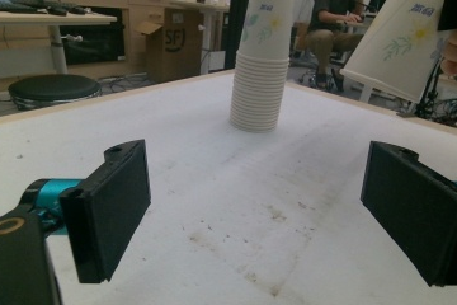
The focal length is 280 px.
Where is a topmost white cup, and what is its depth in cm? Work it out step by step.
Location: (265, 40)
Edges: (243, 26), (290, 30)
Size in the image = sqrt((290 - 243)^2 + (30 - 26)^2) = 47 px
Real size ≈ 5.9 cm
Distance = focal length * real size / size in the image = 280 * 5.9 / 47 = 35.1 cm
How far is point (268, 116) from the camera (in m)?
0.385
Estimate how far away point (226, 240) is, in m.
0.211
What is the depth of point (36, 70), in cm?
172.6
